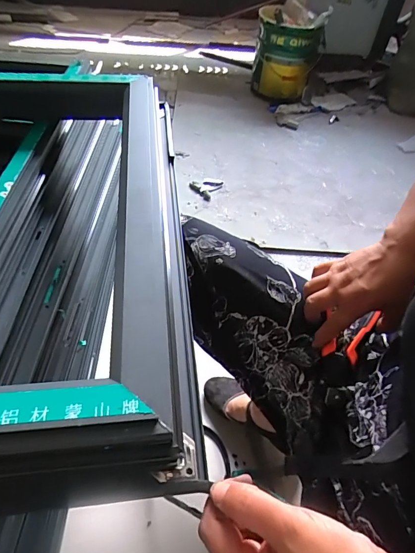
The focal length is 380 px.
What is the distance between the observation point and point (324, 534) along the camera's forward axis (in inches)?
9.07

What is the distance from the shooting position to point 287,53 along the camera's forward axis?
4.964ft

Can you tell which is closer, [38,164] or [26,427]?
[26,427]

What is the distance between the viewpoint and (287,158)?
4.783 ft

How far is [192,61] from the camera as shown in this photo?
1994 millimetres

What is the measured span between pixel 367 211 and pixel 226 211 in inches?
19.42

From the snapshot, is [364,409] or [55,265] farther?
[55,265]

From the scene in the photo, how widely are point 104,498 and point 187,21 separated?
2618 mm

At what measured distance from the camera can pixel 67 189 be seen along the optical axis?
2.010 ft

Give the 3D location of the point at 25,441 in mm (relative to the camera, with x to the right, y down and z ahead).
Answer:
(-113, 103, 234)

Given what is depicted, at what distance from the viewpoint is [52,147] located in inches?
22.85

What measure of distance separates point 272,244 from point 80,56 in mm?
1768

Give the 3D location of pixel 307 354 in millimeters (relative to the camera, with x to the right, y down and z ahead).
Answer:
(133, 103, 500)

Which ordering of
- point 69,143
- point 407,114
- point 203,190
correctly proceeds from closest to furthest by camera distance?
point 69,143 < point 203,190 < point 407,114

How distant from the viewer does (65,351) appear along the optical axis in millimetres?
556

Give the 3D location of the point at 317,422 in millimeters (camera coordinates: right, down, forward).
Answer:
(143, 190, 495)

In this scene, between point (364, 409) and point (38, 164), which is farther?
point (38, 164)

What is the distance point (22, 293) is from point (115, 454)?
292 mm

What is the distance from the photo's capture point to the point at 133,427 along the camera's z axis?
9.42 inches

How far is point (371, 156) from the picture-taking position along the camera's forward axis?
4.994 feet

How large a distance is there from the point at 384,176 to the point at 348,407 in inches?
49.03

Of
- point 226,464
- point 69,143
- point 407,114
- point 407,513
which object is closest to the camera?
point 407,513

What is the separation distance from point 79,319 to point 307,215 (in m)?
0.908
